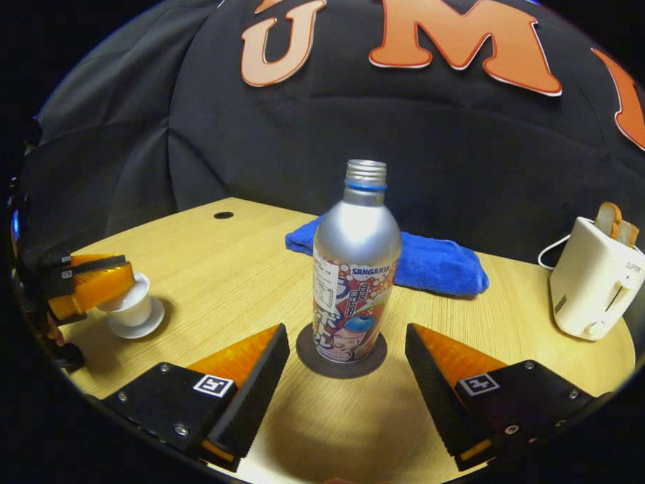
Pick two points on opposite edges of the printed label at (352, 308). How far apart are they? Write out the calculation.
Real size: about 4.2 cm
Opposite edges: (313, 303), (382, 313)
Apparent size = sqrt((382 - 313)^2 + (313 - 303)^2) = 70 px
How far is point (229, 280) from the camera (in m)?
0.26
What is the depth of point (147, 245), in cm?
32.1
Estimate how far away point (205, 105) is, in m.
0.44
